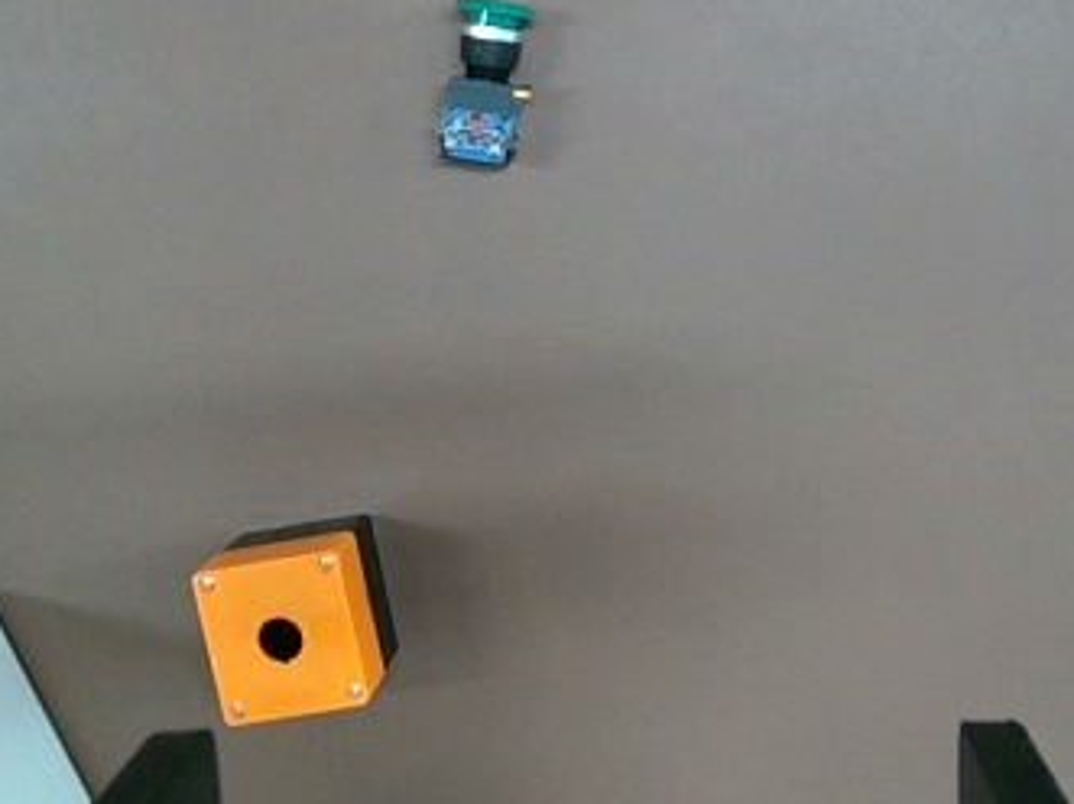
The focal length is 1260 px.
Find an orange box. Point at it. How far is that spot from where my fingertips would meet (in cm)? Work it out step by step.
Where the fingertips would meet: at (589, 747), depth ≈ 16.4 cm
Orange box: at (293, 611), depth ≈ 59.5 cm
Ahead = object depth - fingertip depth = 59.5 - 16.4 = 43.1 cm
Right of the fingertips ≈ -16.9 cm
Down from the fingertips ≈ 9.3 cm
Total distance = √(ahead² + right² + down²) = √(43.1² + (-16.9)² + 9.3²) = 47.2 cm
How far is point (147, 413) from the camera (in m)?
0.650
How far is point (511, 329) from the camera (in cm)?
64.1
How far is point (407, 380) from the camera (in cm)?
64.5
